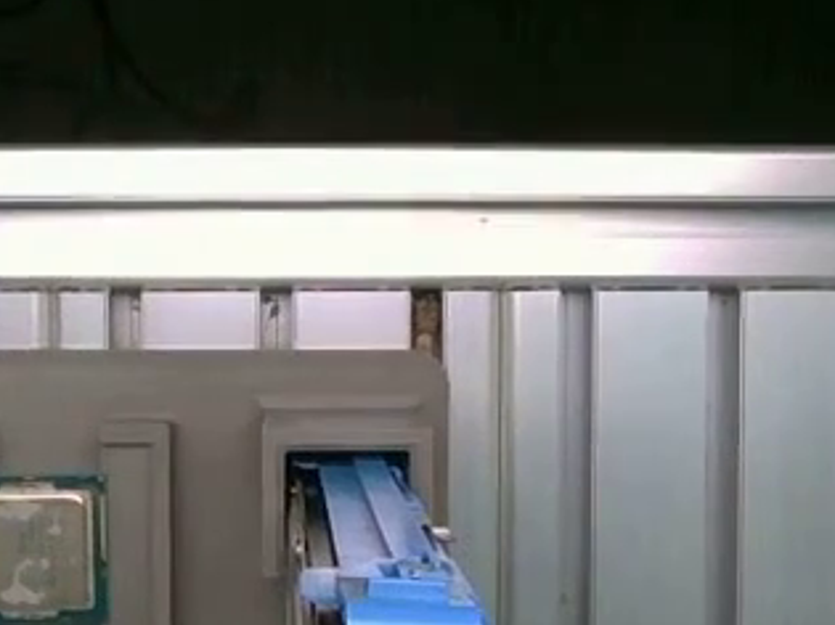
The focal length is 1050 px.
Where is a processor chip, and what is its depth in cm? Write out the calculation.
Pixel: (27, 528)
Endpoints: (31, 478), (31, 623)
Size in pixels = 623 − 478 = 145 px
True size ≈ 3.6 cm
Distance from the camera = focal length × true size ÷ size in pixels = 1050 × 3.6 ÷ 145 = 26.1 cm
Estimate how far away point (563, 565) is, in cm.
28.1
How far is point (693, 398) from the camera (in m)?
0.28
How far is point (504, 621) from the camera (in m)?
0.27
